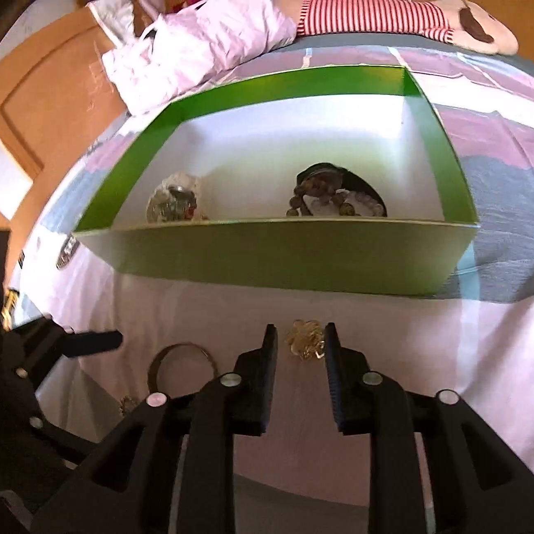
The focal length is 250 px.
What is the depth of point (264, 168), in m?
0.23
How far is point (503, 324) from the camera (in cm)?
12.2
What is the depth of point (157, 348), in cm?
16.1
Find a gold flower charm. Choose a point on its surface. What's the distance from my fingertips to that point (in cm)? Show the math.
Where the fingertips would meet: at (304, 337), depth ~ 12.9 cm
Gold flower charm: at (305, 340), depth ~ 14.3 cm
Forward = object depth - fingertip depth = 14.3 - 12.9 = 1.4 cm
Right of the fingertips ~ 0.0 cm
Down from the fingertips ~ 0.6 cm
Total distance = sqrt(forward**2 + right**2 + down**2) = sqrt(1.4**2 + 0.0**2 + 0.6**2) = 1.5 cm
